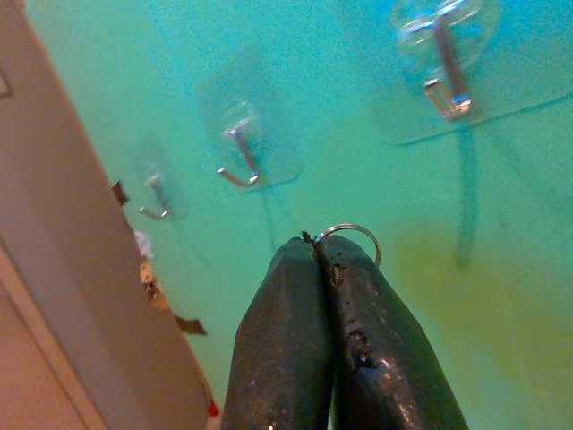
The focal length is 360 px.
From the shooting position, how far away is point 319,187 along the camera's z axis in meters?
0.17

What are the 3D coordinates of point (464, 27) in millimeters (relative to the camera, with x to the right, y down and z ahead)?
(53, -56, 109)

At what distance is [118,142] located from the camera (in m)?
0.30

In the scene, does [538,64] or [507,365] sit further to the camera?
[507,365]

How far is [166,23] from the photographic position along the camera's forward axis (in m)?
0.20

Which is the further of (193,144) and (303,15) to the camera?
(193,144)

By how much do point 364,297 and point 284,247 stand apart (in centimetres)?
2.6

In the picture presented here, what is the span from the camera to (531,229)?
121 mm

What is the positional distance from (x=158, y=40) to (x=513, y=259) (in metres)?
0.21

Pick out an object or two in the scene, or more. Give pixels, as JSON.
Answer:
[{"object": "small metal key ring", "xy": [351, 235]}]

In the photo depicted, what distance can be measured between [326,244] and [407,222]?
0.237 feet

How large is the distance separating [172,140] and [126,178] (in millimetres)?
101

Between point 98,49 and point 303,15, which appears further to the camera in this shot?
point 98,49

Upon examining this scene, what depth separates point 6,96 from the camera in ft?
3.11

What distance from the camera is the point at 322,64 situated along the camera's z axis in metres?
0.15

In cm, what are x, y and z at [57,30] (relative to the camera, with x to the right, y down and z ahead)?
(-19.5, -15.3, 30.5)

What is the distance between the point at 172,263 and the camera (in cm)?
32.6

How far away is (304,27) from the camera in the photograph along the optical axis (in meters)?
0.15
